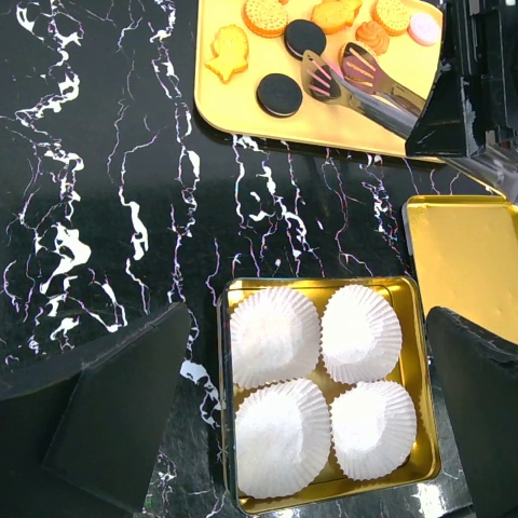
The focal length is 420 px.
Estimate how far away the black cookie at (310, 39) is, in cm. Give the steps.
True size: about 4.6 cm
Edges: (284, 39), (325, 39)
Size in the image = 325 - 284 = 41 px
Depth = focal length * true size / size in the image = 420 * 4.6 / 41 = 47.1 cm
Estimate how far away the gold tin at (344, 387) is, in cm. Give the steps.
True size: about 17.7 cm
Edges: (221, 399), (428, 379)
Size in the image = sqrt((428 - 221)^2 + (399 - 379)^2) = 208 px
Depth = focal length * true size / size in the image = 420 * 17.7 / 208 = 35.7 cm
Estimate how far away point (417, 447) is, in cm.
36.3
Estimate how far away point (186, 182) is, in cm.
38.5
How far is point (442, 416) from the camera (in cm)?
41.1
